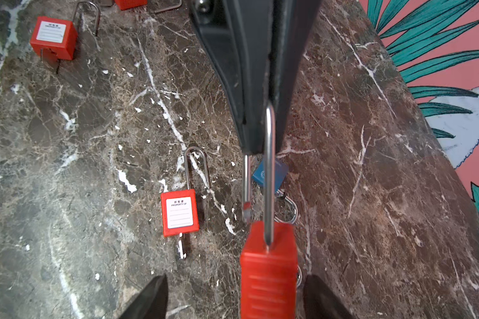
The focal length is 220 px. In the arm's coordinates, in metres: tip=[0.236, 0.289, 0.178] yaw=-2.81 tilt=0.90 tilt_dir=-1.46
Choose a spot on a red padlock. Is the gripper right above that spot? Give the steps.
Red padlock: pixel (268, 285)
Where the gripper would land: (231, 286)
Offset right in the picture: about 0.008 m
Offset up in the picture: about 0.002 m
Picture right, in the arm's axes = (cos(yaw), sin(yaw)) = (cos(-2.81), sin(-2.81)) = (-0.946, -0.326)
Picture up, in the arm's axes = (-sin(yaw), cos(yaw)) = (0.326, -0.946)
Move = offset right * picture right + offset up * picture up = 0.008 * (-0.946, -0.326) + 0.002 * (0.326, -0.946) = (-0.007, -0.005) m
Target = tip + move = (0.236, 0.289) + (-0.007, -0.005) = (0.229, 0.284) m
Length of the move = sqrt((-0.007)^2 + (-0.005)^2) = 0.009 m
Lined up (within 0.02 m)? 0.009 < 0.02, so yes
